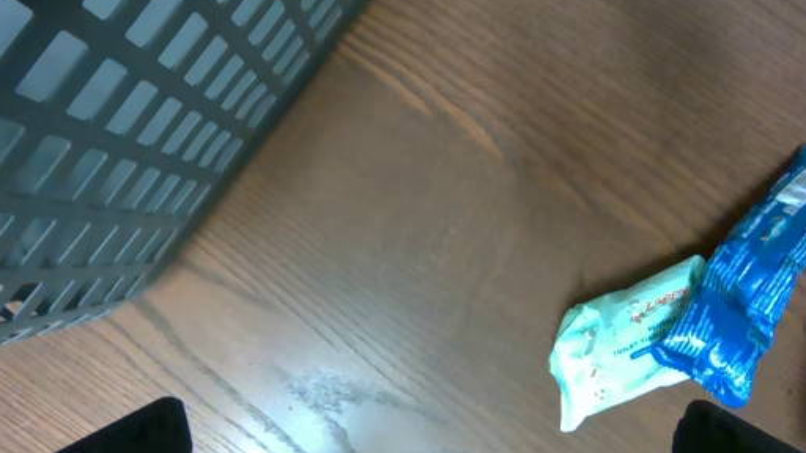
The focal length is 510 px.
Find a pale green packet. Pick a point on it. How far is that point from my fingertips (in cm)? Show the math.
Where the fingertips would meet: at (423, 428), depth ≈ 9.5 cm
Pale green packet: at (605, 367), depth ≈ 32.6 cm
Forward = object depth - fingertip depth = 32.6 - 9.5 = 23.1 cm
Right of the fingertips ≈ 11.4 cm
Down from the fingertips ≈ 4.2 cm
Straight-line distance = √(forward² + right² + down²) = √(23.1² + 11.4² + 4.2²) = 26.1 cm
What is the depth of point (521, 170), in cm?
37.1
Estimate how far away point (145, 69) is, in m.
0.20
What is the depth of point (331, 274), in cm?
37.5
